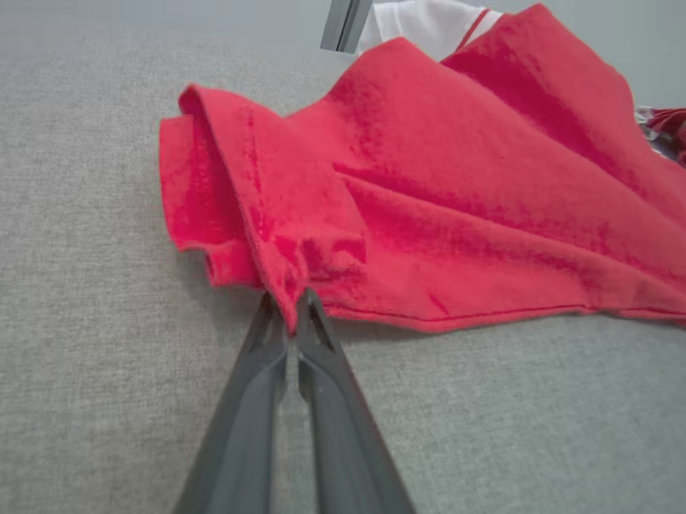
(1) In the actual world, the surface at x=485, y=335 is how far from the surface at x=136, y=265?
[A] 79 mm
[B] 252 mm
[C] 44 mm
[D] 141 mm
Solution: D
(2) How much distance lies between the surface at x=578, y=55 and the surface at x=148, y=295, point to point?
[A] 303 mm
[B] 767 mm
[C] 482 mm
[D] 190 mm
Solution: A
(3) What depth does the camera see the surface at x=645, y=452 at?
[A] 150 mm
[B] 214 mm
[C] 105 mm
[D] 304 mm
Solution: A
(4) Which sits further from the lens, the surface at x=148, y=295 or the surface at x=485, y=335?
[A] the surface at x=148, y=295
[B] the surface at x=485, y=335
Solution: B
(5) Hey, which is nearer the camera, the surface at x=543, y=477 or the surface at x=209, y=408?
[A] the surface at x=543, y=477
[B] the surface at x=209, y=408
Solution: B
